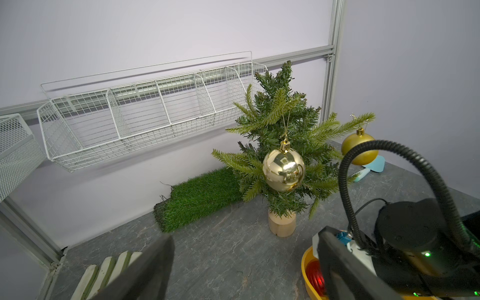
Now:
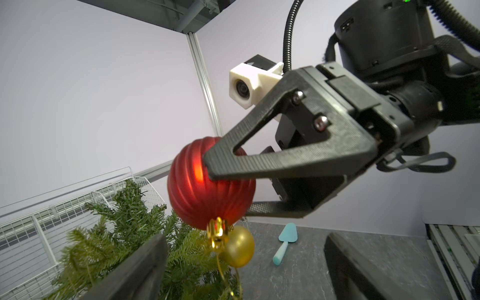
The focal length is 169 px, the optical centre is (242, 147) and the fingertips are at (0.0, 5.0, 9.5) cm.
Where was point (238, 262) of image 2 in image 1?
[360, 160]
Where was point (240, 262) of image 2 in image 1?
[361, 161]
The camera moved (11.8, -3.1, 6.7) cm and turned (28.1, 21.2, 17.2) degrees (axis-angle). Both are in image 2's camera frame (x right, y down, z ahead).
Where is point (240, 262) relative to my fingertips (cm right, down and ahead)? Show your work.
In image 1: (361, 161)
Lens distortion: small
Corrected for the turn = (361, 161) rotated by (-28.1, -21.2, -17.2) degrees = (303, 216)
Shift in x = 303 − 240 = 63 px
Pixels from centre = 303 − 242 = 61 px
Depth = (focal length × move right − pixels from centre × move ahead) ÷ shift = (169 × 11.8 − 61 × 6.7) ÷ 63 = (1994.2 − 408.7) ÷ 63 = 1585.5 ÷ 63 = 25.2 cm
Right of the camera ≈ -0.3 cm
Down from the camera ≈ 16.2 cm
From the fingertips = (right, down, depth) − fingertips = (-0.3, 16.2, 25.2) − (0.0, 5.0, 9.5) = (-0.3, 11.2, 15.7) cm
Between the fingers? no
